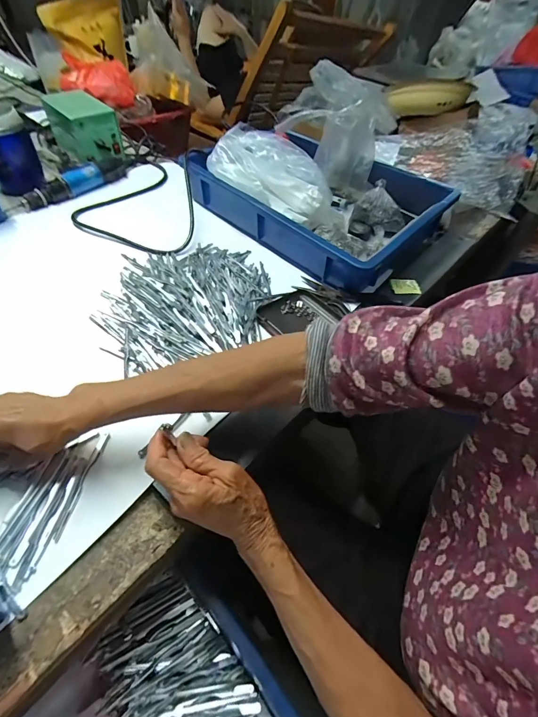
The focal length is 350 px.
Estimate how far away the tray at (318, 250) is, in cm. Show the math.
Opposite edges: (188, 157), (428, 238)
Real size ~ 45.1 cm
Size in the image = sqrt((428 - 188)**2 + (238 - 157)**2) = 253 px
Depth = focal length * real size / size in the image = 350 * 45.1 / 253 = 62.4 cm
